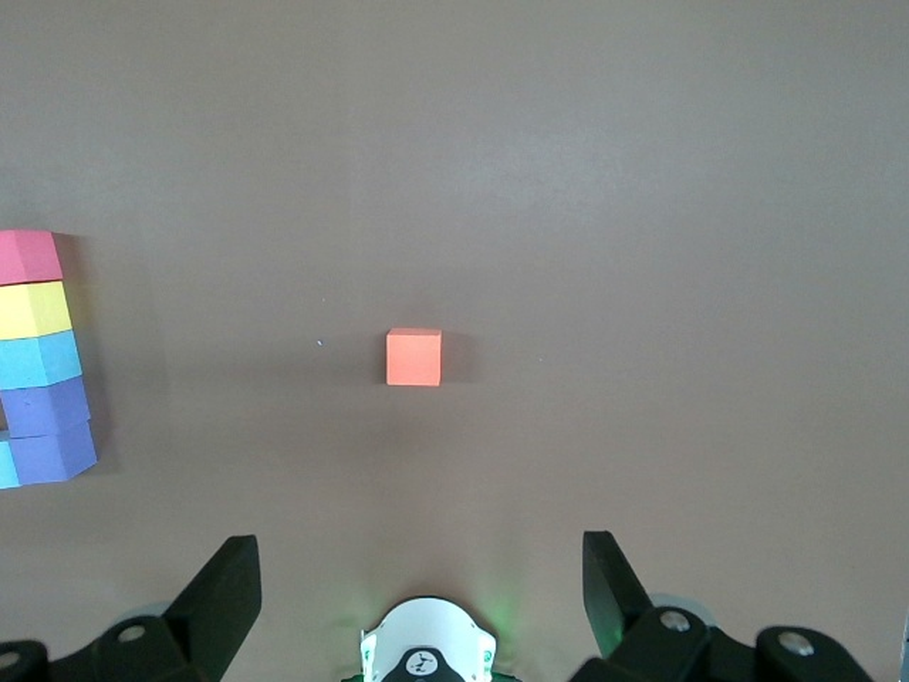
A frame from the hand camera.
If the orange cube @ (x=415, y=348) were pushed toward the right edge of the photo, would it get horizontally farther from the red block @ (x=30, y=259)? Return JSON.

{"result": "yes"}

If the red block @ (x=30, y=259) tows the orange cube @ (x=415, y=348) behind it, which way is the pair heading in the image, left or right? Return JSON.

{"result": "left"}

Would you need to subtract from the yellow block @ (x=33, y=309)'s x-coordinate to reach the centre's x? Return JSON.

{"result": "no"}

